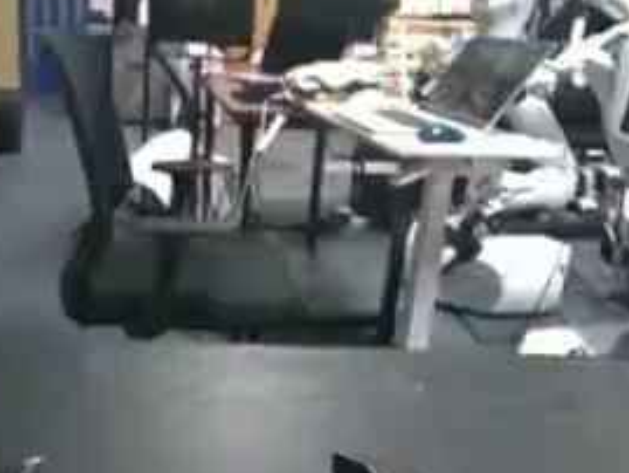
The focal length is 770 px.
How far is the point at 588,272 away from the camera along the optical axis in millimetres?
3447

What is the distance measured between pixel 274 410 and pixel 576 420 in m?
0.217

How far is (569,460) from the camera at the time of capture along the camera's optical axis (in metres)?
0.532

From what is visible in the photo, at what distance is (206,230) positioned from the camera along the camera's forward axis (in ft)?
5.062

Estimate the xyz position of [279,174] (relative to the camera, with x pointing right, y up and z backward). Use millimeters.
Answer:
(-221, 350, -4457)

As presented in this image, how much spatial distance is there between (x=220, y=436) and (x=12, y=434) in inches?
5.48

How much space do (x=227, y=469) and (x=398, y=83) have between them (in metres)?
2.021

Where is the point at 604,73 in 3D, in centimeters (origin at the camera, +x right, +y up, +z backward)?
(67.5, 38.4, -203.1)

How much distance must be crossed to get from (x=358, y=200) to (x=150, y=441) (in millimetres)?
3733

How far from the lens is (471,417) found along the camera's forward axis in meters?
0.571

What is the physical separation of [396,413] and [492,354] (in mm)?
147

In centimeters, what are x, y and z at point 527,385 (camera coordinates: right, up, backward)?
(16.1, -11.7, -63.2)

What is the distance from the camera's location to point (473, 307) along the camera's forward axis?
2.997 meters

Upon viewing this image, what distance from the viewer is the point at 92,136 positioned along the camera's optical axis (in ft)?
5.302

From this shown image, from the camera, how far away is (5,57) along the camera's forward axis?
6.572m

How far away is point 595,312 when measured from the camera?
10.128 feet

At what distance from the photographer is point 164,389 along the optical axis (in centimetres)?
55.3
